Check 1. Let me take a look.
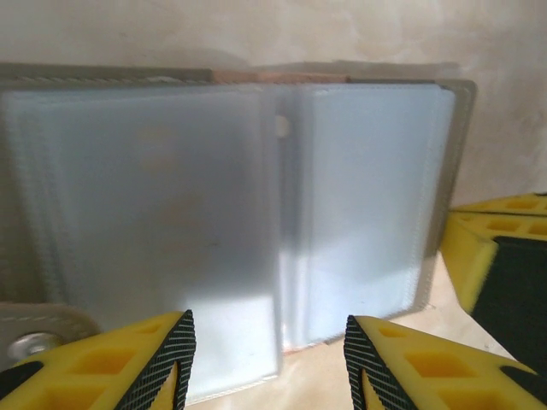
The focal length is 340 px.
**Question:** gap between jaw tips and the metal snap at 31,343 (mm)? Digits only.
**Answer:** 59

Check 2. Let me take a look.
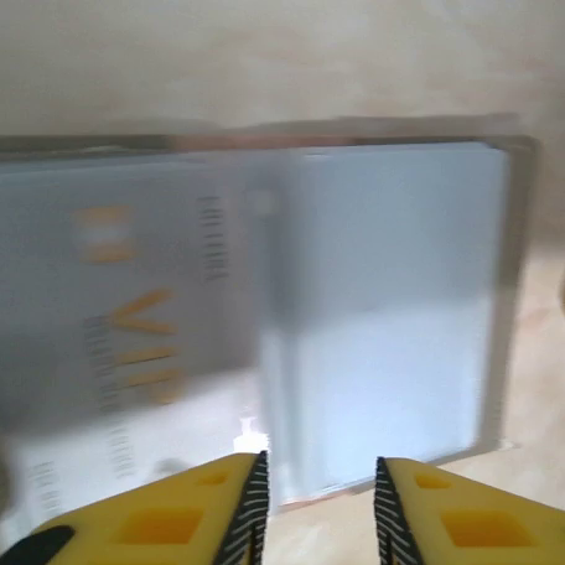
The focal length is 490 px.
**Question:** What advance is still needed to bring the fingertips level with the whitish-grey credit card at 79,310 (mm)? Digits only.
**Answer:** 27

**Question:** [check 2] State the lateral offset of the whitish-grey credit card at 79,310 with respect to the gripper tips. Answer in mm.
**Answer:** 54 left

